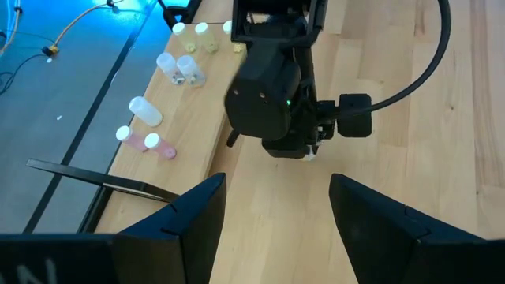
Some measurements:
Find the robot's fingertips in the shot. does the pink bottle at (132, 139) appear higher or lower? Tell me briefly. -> In the shot, the pink bottle at (132, 139) appears higher than the robot's fingertips.
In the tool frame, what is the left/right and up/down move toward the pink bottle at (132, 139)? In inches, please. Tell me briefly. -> Shift 8.9 inches to the left and 3.5 inches down.
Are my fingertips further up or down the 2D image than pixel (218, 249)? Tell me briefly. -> The fingertips are further up in the 2D image.
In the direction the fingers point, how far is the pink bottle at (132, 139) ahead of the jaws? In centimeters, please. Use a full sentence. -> Projected onto the approach axis, the distance from the fingertips to the pink bottle at (132, 139) comes to 32.5 centimeters.
